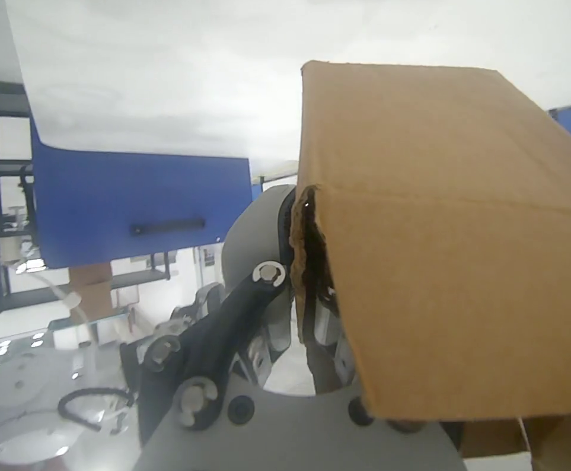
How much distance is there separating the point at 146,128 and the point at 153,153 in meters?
0.160

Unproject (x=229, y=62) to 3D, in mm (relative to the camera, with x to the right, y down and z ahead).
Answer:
(-44, -133, 211)

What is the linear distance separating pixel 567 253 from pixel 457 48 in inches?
8.65

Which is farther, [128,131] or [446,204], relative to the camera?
[128,131]

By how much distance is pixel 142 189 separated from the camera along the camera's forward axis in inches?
20.43

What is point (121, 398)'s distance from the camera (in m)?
0.315

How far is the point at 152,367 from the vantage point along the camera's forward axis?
73 millimetres

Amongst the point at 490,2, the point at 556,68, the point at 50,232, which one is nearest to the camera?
the point at 490,2

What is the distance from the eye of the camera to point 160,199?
543 millimetres

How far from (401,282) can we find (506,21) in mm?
231

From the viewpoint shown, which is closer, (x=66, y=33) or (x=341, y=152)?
(x=341, y=152)

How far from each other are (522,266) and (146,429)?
0.312 ft

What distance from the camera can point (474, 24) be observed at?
0.573 feet

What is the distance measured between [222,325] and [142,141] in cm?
41.4

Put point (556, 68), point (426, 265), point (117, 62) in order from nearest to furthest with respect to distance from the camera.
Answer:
point (426, 265) < point (117, 62) < point (556, 68)

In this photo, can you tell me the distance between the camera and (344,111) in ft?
0.321

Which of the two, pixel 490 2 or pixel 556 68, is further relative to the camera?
pixel 556 68

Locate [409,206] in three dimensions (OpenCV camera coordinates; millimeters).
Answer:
(34, -8, 75)

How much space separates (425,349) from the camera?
58mm

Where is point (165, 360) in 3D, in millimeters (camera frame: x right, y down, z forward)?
(-30, 31, 74)

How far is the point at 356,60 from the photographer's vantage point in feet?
0.723

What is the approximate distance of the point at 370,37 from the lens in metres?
0.187

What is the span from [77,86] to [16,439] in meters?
0.329
